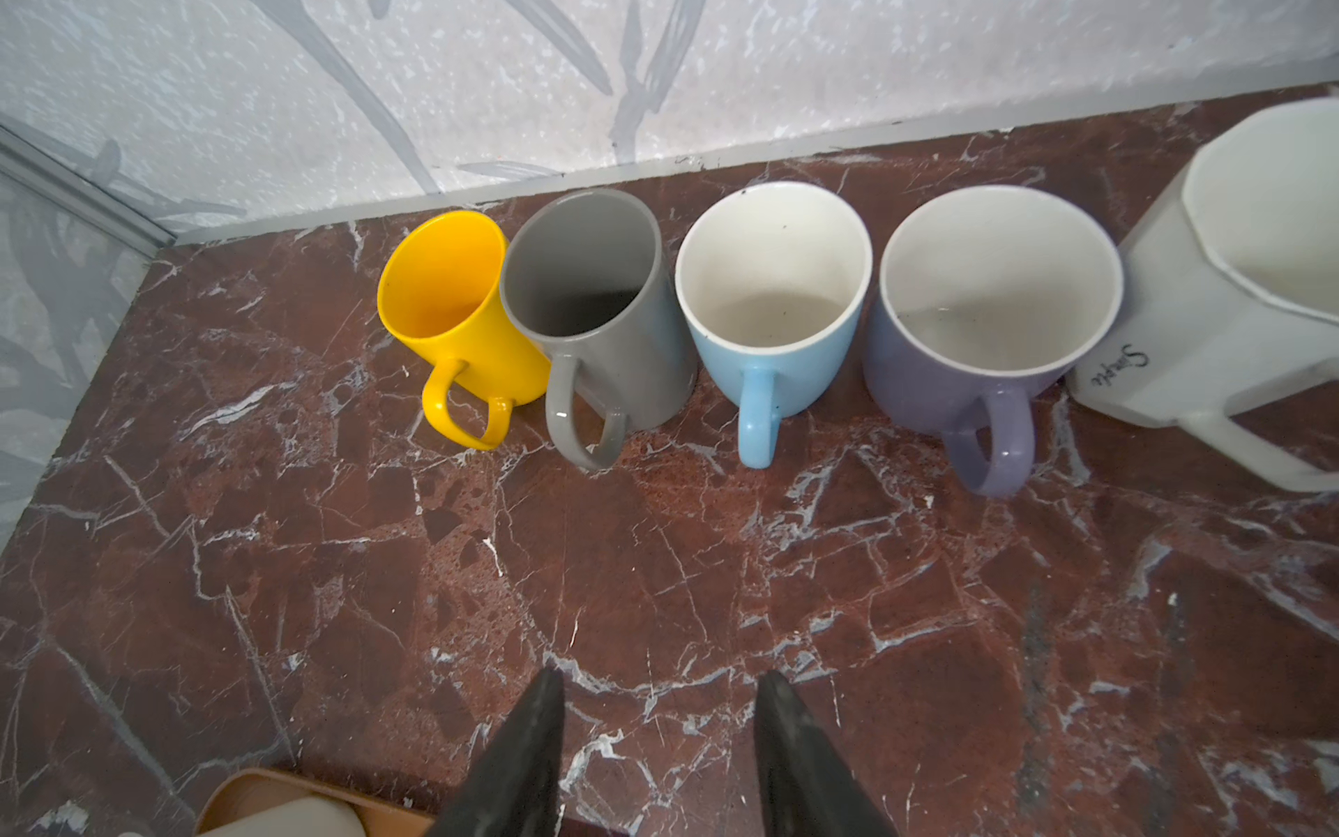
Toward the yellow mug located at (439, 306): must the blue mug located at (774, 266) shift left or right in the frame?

Left.

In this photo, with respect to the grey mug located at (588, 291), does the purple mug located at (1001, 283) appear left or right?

Right.

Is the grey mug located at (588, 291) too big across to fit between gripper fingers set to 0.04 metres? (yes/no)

Yes.

